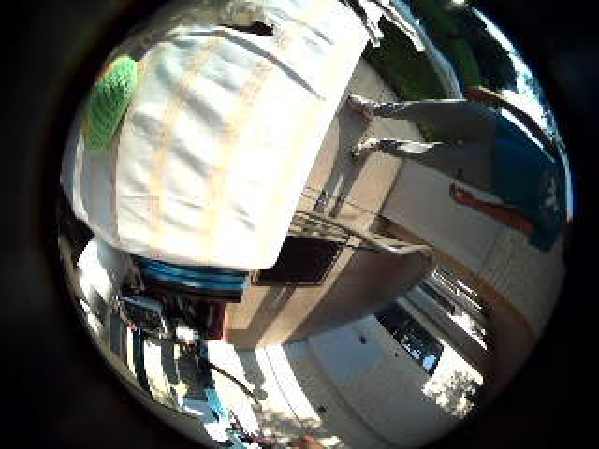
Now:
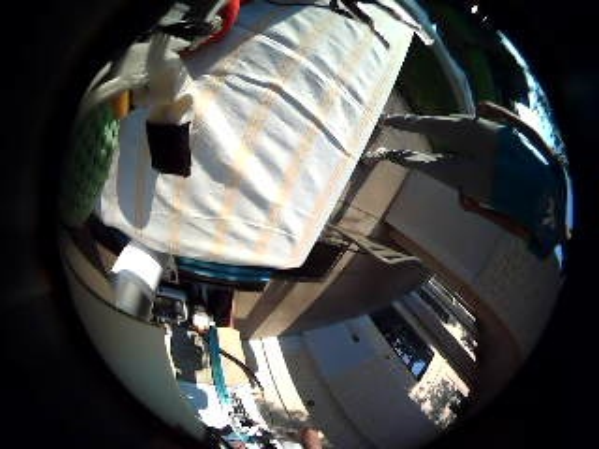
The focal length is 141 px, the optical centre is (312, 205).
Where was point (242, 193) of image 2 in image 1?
[172, 156]
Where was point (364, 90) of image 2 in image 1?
[333, 33]
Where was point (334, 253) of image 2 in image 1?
[331, 253]
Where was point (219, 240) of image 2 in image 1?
[155, 227]
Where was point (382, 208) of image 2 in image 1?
[379, 203]
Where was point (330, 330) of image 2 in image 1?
[336, 333]
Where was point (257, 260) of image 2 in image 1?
[205, 257]
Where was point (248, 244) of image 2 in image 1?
[188, 232]
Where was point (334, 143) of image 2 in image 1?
[297, 82]
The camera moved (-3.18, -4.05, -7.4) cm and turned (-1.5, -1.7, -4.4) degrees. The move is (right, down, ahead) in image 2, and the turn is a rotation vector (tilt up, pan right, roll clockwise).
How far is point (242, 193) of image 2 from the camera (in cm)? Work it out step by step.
In image 1: (172, 156)
Lens distortion: too large to triangulate
Depth: about 16.2 cm
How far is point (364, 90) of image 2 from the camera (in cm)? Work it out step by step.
In image 1: (333, 33)
Lens distortion: too large to triangulate
Depth: about 16.3 cm
